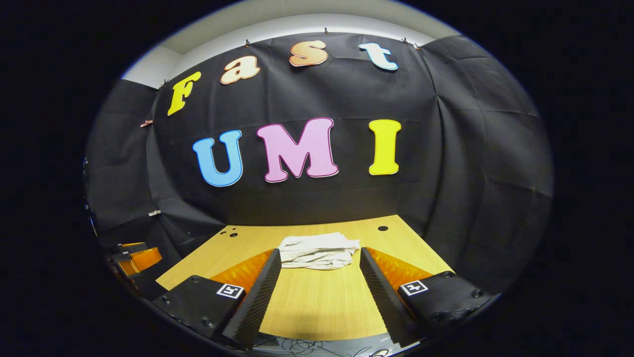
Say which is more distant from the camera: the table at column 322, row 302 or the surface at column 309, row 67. the surface at column 309, row 67
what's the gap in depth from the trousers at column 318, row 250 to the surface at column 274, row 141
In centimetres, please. 9.4cm
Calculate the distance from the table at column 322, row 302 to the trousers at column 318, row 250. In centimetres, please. 27.6cm
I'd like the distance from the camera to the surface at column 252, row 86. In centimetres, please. 61.7cm
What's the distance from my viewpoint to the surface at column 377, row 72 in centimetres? 62.7cm
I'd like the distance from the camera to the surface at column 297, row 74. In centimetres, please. 62.2cm
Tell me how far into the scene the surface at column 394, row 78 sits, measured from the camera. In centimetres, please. 63.6cm
